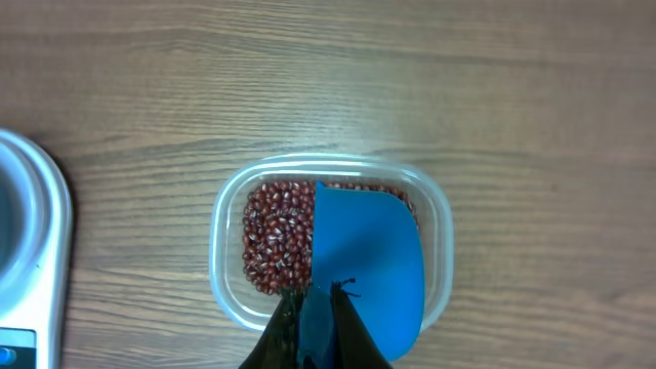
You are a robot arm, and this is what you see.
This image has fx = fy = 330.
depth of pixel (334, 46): 30.0 cm
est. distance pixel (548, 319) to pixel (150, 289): 34.5 cm
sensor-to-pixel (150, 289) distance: 28.9 cm
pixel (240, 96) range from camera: 29.9 cm
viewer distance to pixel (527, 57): 29.7 cm
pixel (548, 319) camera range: 28.1 cm
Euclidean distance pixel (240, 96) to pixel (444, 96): 18.2 cm
